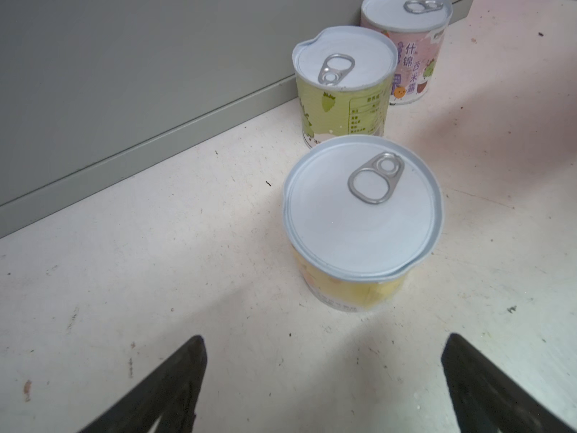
(1) Q: fingertip offset to the pink can at (414, 21) in gripper frame? [cm]
Solution: right 7.6 cm / up 12.9 cm / forward 17.7 cm
(2) In the eye-in-hand camera, how far vertically is the yellow can at (361, 190) from the gripper's approach line? [cm]
Solution: up 4.4 cm
(3) Shift the hand to face the white-lidded can at (344, 64): how much over and up or down? [cm]
Solution: right 1.7 cm / up 9.9 cm
(4) Forward gap along the gripper's axis between gripper tips and the yellow can at (361, 190)? [cm]
Solution: 4.8 cm
(5) Say whether the arm needs to shift left or right to align with the yellow can at (361, 190).
Solution: right
